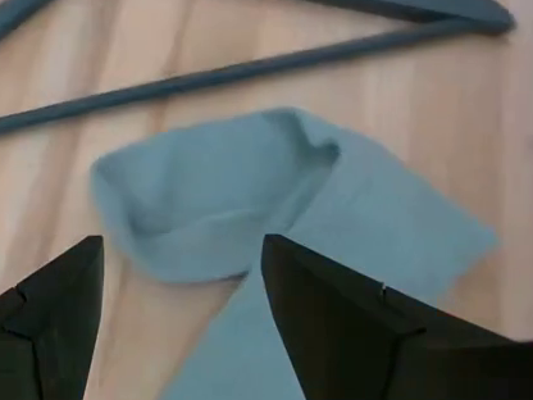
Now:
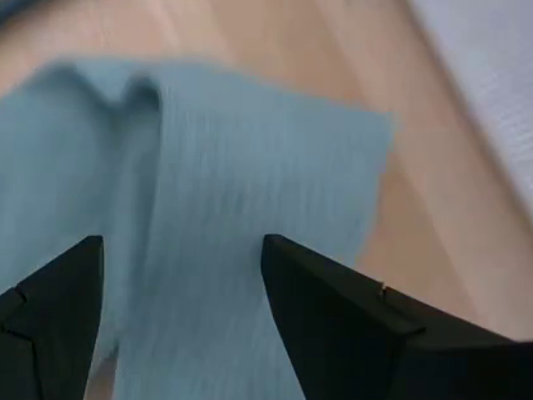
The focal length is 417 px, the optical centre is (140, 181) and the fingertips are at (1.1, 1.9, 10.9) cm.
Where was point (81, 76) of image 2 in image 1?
[299, 122]
